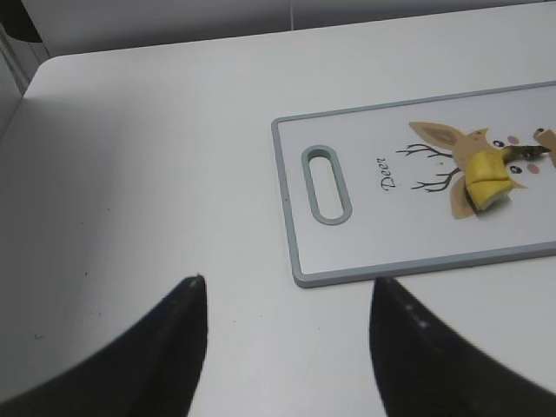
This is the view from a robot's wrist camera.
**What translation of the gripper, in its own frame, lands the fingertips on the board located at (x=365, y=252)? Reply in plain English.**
The hand-frame displacement from the fingertips to the board located at (x=365, y=252) is 7.4 cm to the right, 11.5 cm down and 24.9 cm forward.

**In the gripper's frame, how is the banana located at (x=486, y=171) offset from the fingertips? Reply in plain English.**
Move the gripper 18.9 cm to the right, 4.8 cm down and 28.5 cm forward.

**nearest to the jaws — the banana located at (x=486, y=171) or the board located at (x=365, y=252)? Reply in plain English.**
It would be the board.

